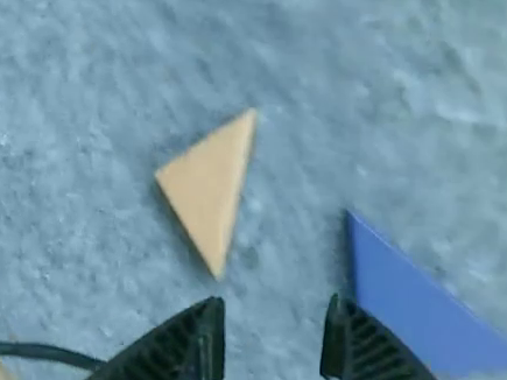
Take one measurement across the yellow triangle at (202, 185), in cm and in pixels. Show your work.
Real size ~ 2.5 cm
Edges: (155, 175), (239, 194)
Size in pixels = sqrt((239 - 155)**2 + (194 - 175)**2) = 86 px
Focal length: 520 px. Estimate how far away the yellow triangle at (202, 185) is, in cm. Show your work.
Depth = focal length * real size / size in pixels = 520 * 2.5 / 86 = 15.1 cm
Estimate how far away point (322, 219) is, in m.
0.153
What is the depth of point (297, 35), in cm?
14.9
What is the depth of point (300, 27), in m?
0.149
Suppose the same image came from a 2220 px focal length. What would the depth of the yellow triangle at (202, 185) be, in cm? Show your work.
Depth = focal length * real size / size in pixels = 2220 * 2.5 / 86 = 64.5 cm
